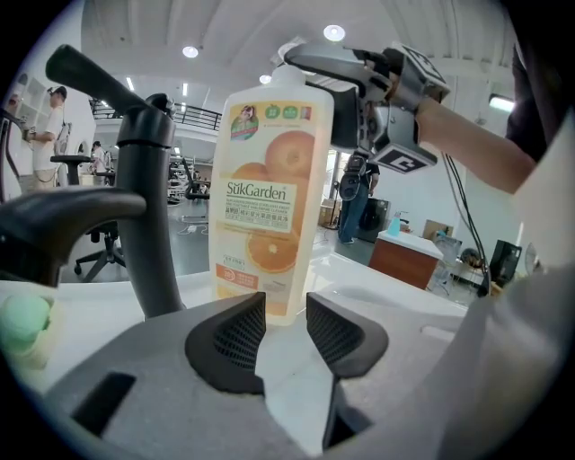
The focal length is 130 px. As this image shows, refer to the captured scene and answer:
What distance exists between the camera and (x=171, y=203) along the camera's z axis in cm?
323.3

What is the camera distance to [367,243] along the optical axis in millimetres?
2329

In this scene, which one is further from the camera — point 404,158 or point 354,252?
point 354,252

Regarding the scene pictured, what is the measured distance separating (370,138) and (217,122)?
22.137ft

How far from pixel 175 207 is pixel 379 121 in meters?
3.974

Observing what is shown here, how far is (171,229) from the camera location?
4.904 ft

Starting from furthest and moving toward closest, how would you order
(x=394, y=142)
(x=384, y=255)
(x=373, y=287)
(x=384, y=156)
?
1. (x=384, y=255)
2. (x=373, y=287)
3. (x=384, y=156)
4. (x=394, y=142)

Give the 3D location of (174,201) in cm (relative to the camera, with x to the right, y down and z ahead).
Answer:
(-335.1, -73.6, 330.4)

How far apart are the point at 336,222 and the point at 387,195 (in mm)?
1431

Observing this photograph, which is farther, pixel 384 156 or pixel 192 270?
pixel 192 270

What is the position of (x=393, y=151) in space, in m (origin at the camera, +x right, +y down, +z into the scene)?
(0.104, -0.075, 0.104)

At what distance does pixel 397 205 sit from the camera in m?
2.621

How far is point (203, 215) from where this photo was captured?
2468 mm

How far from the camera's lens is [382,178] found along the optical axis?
281.8 cm

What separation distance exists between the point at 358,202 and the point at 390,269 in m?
1.330

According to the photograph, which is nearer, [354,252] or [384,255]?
[384,255]

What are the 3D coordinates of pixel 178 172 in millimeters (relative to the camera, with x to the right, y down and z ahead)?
(-4144, -2066, 4107)

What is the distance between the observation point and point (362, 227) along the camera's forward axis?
8.624 feet

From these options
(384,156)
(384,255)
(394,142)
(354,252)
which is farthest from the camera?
(354,252)

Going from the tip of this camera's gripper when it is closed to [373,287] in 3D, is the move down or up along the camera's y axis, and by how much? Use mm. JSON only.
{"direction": "down", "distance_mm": 60}

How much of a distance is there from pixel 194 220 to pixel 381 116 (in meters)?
2.560

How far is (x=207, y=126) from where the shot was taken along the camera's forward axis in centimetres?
429.1

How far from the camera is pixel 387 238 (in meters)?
0.733

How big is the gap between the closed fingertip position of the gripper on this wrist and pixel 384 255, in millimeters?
899

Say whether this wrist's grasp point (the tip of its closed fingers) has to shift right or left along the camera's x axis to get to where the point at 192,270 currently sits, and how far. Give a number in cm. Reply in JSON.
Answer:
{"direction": "left", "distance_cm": 71.2}

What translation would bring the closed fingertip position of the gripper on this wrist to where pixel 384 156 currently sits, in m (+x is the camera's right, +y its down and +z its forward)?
(0.099, -0.131, 0.012)

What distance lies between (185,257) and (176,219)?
4.785ft
